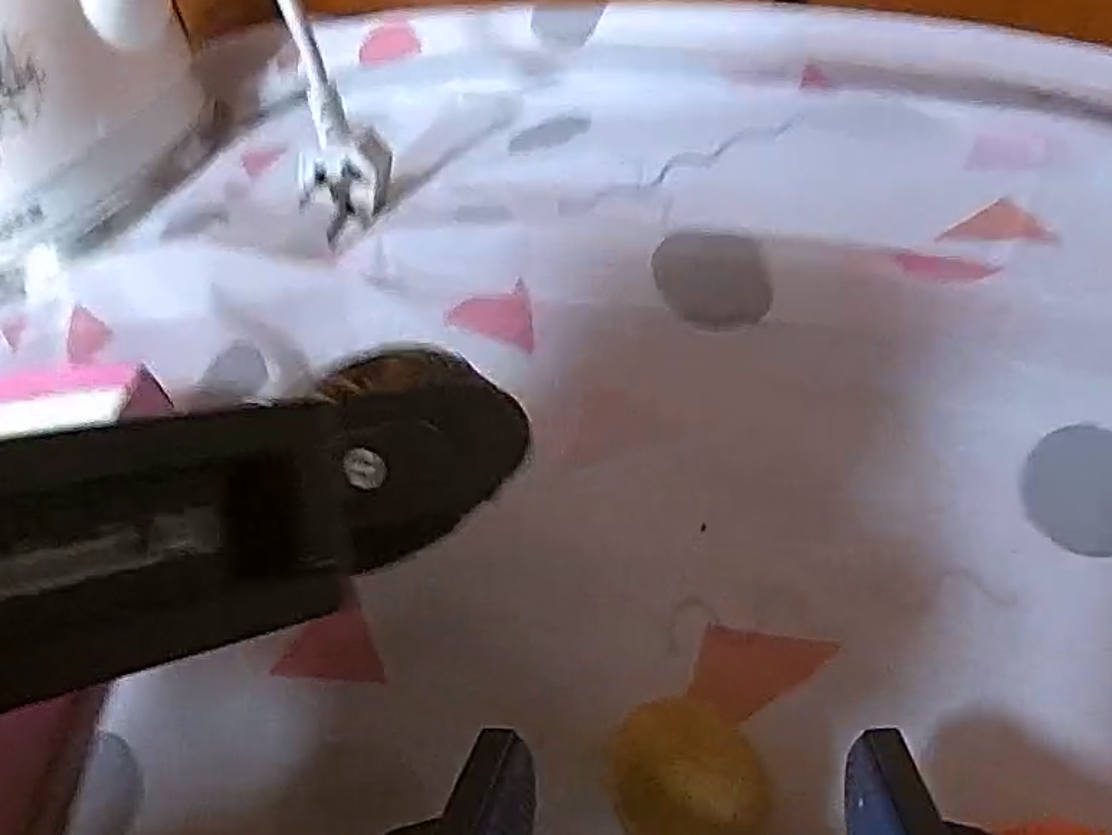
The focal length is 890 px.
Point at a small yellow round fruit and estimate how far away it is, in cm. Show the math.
Pixel: (686, 783)
Edges: (613, 808), (760, 759)
Apparent size = sqrt((760 - 613)**2 + (808 - 759)**2) = 155 px
True size ~ 2.4 cm
Depth = focal length * true size / apparent size = 890 * 2.4 / 155 = 13.8 cm
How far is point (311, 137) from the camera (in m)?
0.332
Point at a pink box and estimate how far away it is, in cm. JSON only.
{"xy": [3, 403], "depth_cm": 20.4}
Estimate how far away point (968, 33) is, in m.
0.259
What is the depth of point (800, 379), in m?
0.198
